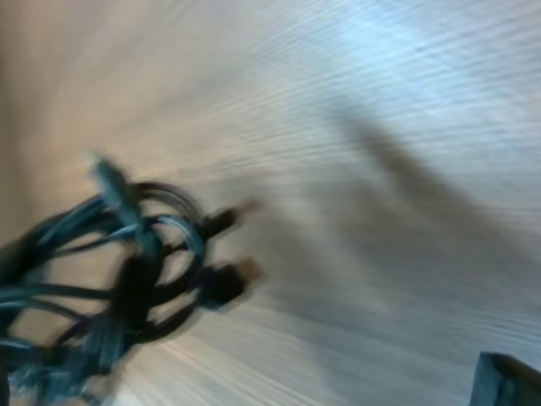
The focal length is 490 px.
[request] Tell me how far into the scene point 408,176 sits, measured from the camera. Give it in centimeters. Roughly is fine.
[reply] 18 cm.
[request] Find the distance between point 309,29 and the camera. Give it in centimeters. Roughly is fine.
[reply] 21 cm.
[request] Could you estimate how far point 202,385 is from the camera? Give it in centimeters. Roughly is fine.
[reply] 39 cm.
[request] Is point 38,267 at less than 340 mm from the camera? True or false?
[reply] True.
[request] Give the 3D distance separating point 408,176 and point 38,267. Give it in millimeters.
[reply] 147 mm.
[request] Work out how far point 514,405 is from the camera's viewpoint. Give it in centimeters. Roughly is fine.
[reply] 9 cm.
